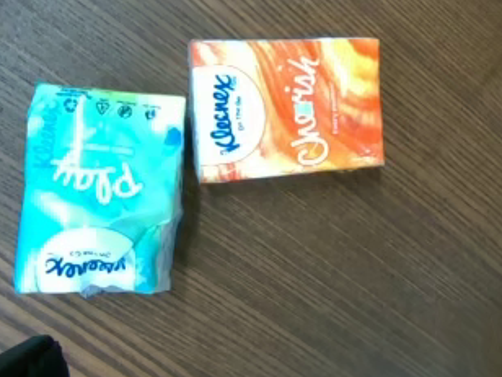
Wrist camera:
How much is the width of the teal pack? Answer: Best guess: 1.9 in.
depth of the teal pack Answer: Looks like 6.9 in.
